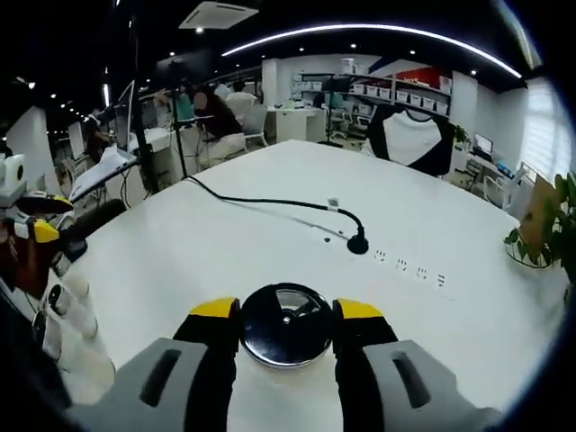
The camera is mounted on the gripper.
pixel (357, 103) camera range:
3.9 meters.
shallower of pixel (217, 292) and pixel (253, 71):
Pixel (217, 292).
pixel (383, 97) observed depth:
3.3 meters.
